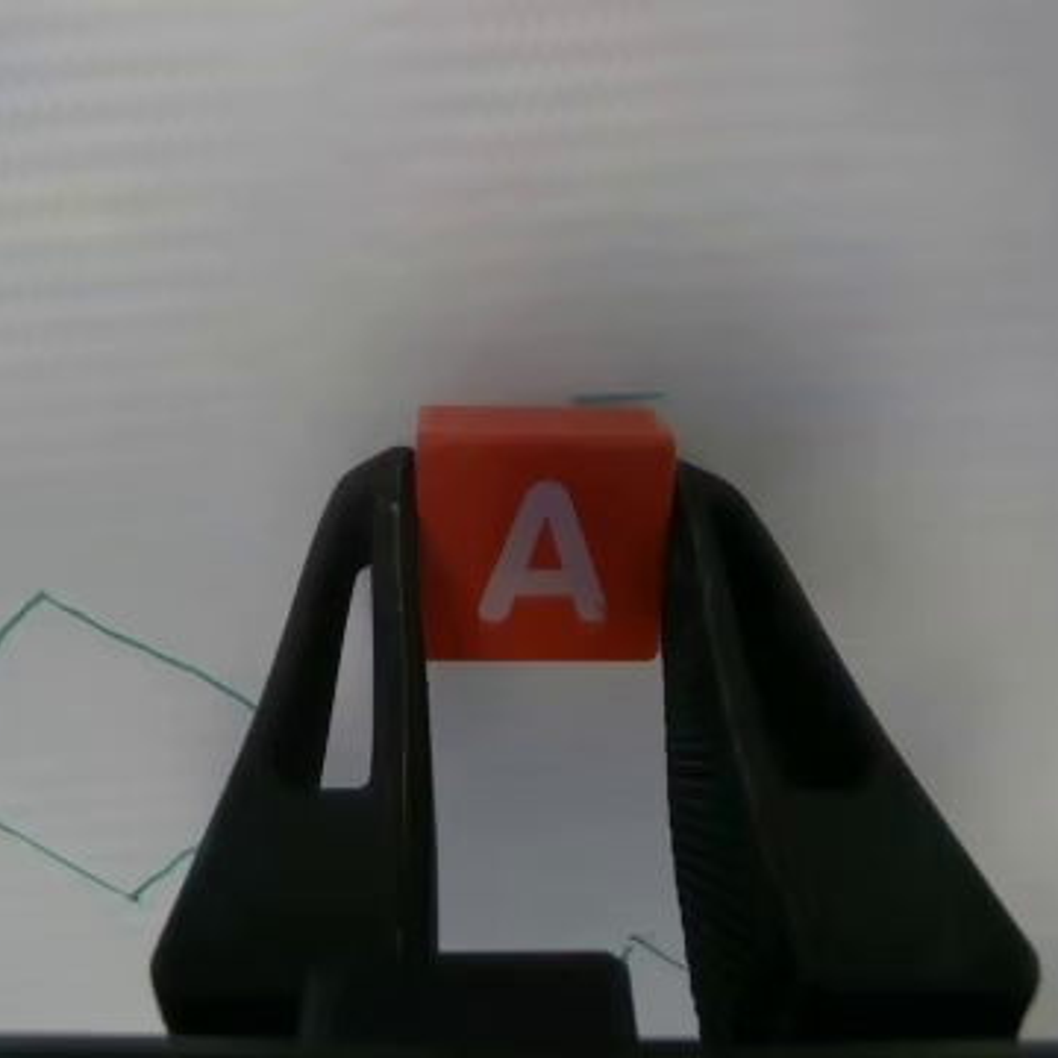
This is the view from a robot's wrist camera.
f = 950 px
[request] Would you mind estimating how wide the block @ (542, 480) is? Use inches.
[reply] 1.1 inches.
